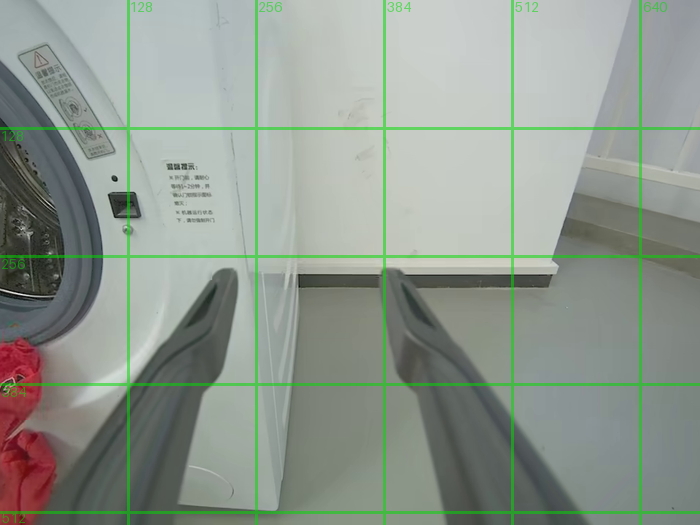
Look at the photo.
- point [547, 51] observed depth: 77.8 cm.
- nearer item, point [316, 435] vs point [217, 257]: Point [217, 257].
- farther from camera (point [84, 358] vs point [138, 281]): Point [84, 358].
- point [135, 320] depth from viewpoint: 33.6 cm.
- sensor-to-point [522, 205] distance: 93.9 cm.
